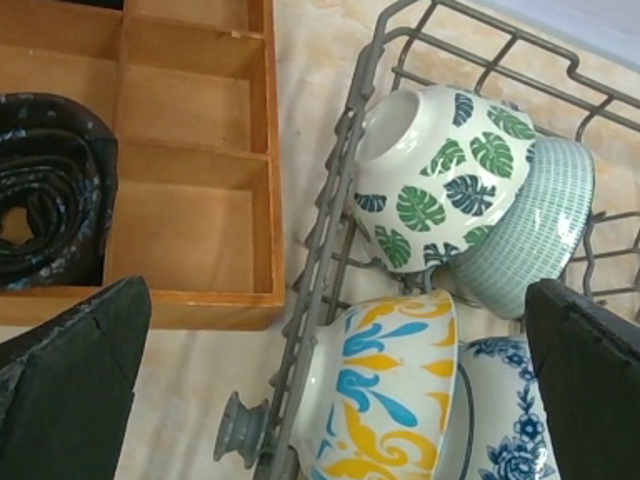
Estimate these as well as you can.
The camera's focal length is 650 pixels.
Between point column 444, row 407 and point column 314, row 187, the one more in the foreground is point column 444, row 407.
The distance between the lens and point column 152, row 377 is 34.8 cm.
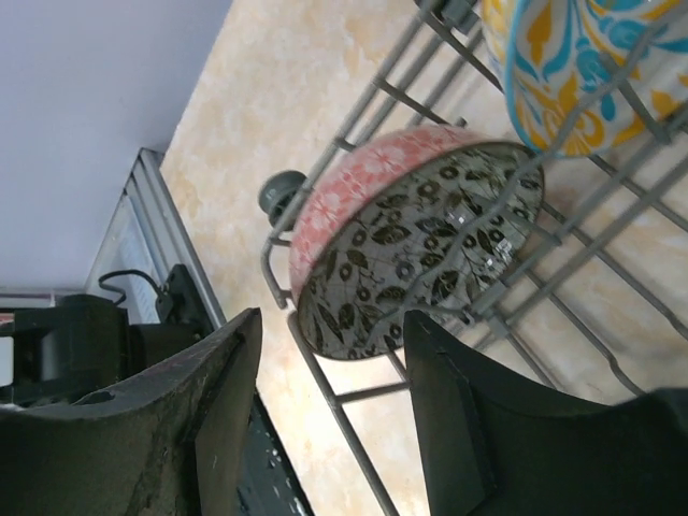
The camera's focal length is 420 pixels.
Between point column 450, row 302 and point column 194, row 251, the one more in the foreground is point column 450, row 302.
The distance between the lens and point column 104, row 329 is 32.2 cm.
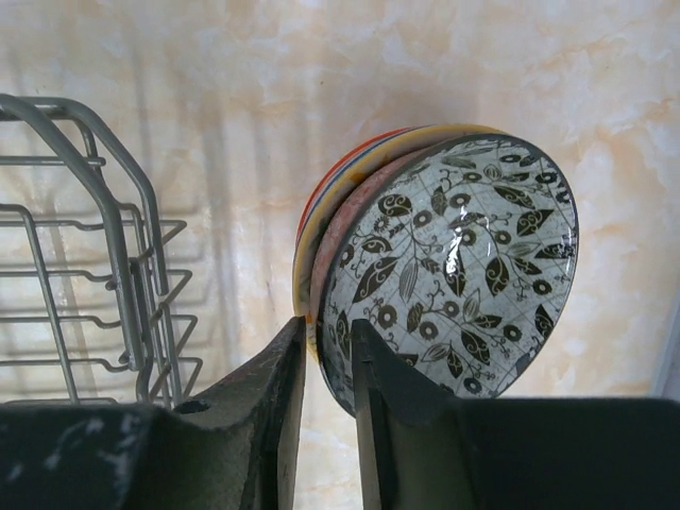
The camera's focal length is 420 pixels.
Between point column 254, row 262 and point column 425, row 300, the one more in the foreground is point column 425, row 300.
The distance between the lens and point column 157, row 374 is 26.8 cm.
